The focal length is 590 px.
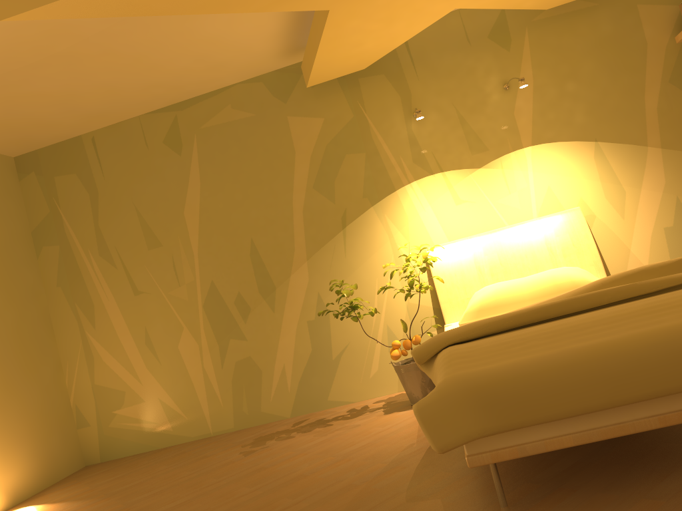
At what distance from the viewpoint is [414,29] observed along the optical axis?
3.52 metres

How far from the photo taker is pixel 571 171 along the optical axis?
152 inches

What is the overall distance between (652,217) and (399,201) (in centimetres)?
161

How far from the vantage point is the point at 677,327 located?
1599 mm

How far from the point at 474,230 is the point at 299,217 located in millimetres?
1205

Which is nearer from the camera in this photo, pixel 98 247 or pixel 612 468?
pixel 612 468

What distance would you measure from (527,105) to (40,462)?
13.2 ft

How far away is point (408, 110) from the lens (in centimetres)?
403

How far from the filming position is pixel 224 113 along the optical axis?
4251 mm

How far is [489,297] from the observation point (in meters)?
3.29

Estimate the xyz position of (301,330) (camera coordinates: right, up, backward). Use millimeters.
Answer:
(-277, -523, -4126)

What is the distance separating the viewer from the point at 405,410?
3.40 m

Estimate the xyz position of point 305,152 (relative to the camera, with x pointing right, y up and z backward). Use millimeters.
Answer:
(-250, 727, -4148)

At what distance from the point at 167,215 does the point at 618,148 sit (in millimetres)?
3119

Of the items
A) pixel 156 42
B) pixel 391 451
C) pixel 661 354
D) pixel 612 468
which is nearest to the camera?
pixel 661 354

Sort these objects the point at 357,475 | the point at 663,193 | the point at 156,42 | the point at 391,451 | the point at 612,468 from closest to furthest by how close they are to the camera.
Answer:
the point at 612,468, the point at 357,475, the point at 391,451, the point at 156,42, the point at 663,193

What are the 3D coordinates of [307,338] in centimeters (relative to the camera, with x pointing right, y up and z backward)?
(-23, -58, -412)

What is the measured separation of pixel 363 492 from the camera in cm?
223

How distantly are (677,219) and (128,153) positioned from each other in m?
3.79

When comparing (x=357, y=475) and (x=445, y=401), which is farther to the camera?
(x=357, y=475)

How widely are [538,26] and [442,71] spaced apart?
68 centimetres

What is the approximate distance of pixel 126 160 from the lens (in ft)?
14.3

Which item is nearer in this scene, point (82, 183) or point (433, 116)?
point (433, 116)
